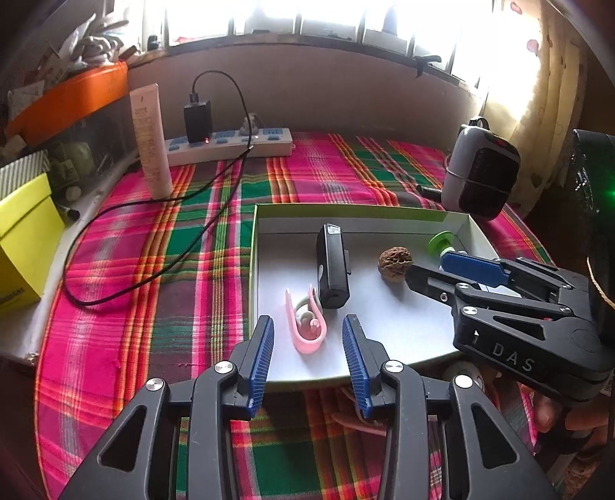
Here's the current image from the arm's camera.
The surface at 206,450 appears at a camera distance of 4 centimeters.
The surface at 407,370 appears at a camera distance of 7 centimeters.
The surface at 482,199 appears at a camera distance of 25 centimeters.
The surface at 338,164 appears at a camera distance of 34 centimeters.
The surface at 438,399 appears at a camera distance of 6 centimeters.
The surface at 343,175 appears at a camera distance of 32 centimeters.
